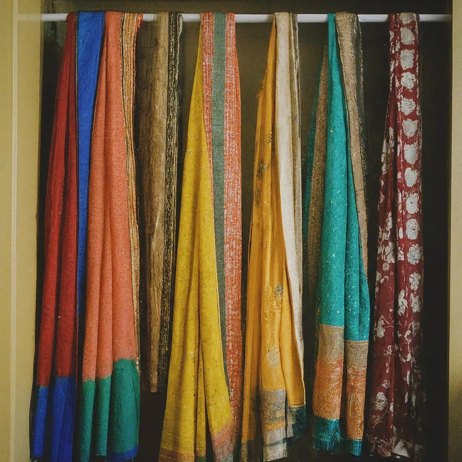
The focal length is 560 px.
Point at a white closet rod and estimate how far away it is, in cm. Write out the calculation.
Pixel: (270, 18)
Endpoints: (40, 16), (450, 18)
Apparent size = √((450 - 40)² + (18 - 16)²) = 410 px
Physical size ≈ 87.5 cm
Distance = focal length · physical size / apparent size = 560 · 87.5 / 410 = 119.5 cm
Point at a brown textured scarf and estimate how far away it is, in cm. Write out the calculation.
Pixel: (158, 179)
Endpoints: (156, 389), (161, 13)
Apparent size = √((161 - 156)² + (389 - 13)²) = 376 px
Physical size ≈ 80.7 cm
Distance = focal length · physical size / apparent size = 560 · 80.7 / 376 = 120.2 cm
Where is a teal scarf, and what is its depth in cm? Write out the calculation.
Pixel: (339, 279)
Endpoints: (332, 14), (339, 450)
Apparent size = √((339 - 332)² + (450 - 14)²) = 436 px
Physical size ≈ 89.7 cm
Distance = focal length · physical size / apparent size = 560 · 89.7 / 436 = 115.2 cm
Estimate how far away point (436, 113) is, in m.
1.28
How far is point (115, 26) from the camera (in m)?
1.19
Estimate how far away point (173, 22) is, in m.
1.20
